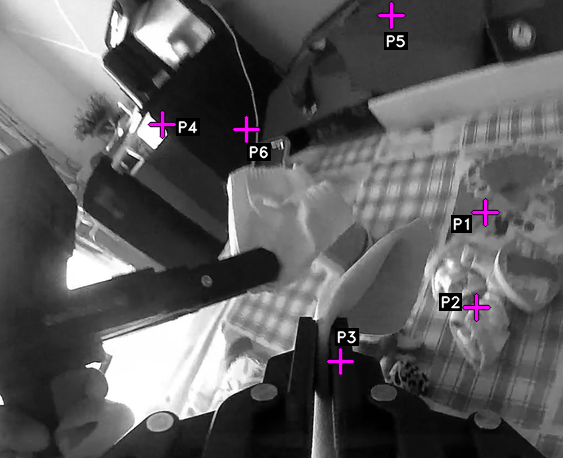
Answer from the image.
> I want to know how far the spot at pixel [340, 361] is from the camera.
9.0 centimeters
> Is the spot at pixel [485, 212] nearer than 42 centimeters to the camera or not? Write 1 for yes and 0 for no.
1
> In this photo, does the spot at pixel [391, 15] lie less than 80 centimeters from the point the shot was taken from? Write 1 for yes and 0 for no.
1
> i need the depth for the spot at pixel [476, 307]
18.3 centimeters
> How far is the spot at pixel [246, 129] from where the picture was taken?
71.4 centimeters
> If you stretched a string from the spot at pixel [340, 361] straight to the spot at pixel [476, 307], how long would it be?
14.2 centimeters
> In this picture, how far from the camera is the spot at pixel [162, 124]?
65.1 centimeters
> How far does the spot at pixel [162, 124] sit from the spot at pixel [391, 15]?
48.9 centimeters
